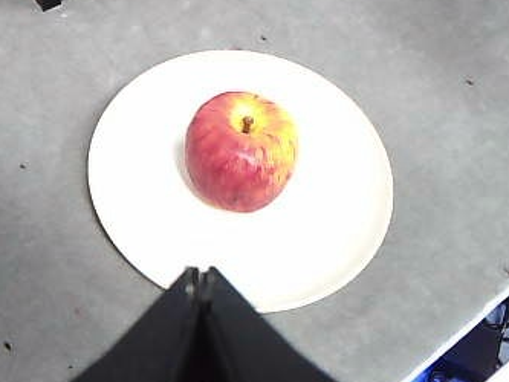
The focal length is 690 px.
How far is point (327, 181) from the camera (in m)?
0.478
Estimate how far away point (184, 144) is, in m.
0.490
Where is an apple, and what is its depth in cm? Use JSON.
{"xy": [243, 153], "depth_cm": 43.2}
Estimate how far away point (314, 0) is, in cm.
58.6
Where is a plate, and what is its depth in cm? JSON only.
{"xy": [327, 242], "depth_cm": 45.4}
